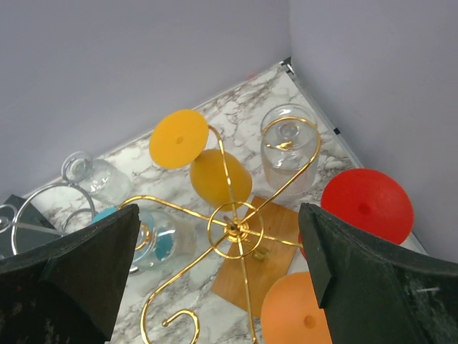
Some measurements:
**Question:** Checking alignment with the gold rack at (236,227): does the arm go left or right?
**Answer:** right

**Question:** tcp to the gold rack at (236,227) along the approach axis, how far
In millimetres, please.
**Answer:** 55 mm

